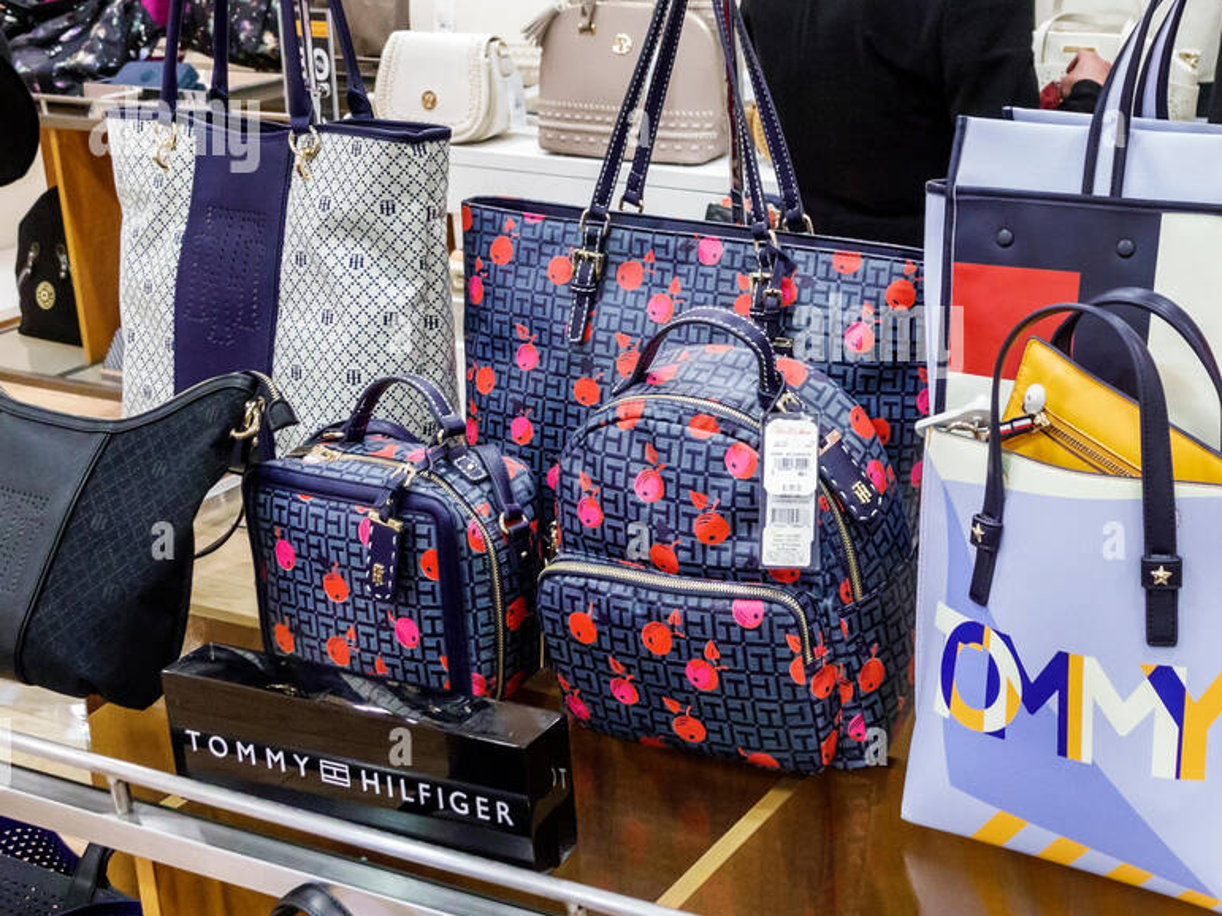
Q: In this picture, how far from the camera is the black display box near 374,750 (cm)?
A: around 213.6 cm
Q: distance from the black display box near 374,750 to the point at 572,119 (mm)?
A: around 1791 mm
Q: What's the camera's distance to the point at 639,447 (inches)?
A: around 85.0 in
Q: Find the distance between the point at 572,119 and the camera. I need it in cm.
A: around 380.2 cm
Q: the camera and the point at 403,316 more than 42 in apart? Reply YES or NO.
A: YES
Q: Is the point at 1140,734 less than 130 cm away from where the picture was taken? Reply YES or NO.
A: NO
